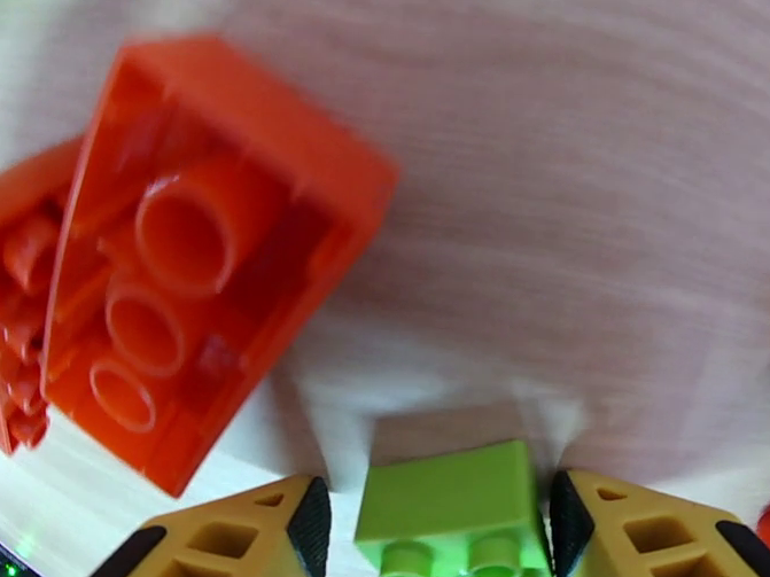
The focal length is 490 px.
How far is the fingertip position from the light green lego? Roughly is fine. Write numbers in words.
Two centimetres.
